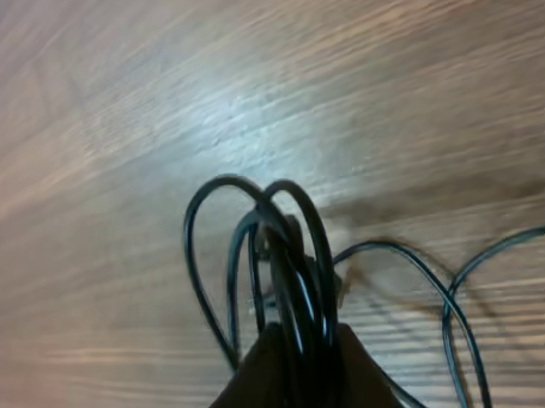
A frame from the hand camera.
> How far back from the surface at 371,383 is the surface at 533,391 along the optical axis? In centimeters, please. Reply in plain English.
The surface at 533,391 sits 10.1 cm further back.
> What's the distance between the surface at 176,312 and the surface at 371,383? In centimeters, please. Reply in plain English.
About 23.9 cm.
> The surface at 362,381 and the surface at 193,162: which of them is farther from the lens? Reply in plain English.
The surface at 193,162 is deeper.
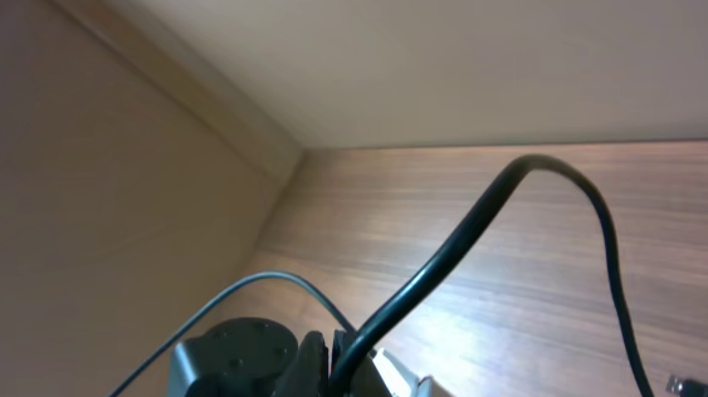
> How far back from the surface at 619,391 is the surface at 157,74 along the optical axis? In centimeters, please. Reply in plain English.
The surface at 157,74 sits 35.1 cm further back.
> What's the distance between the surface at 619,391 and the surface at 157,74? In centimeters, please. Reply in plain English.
About 85.3 cm.
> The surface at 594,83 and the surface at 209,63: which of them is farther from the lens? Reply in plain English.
The surface at 209,63 is deeper.
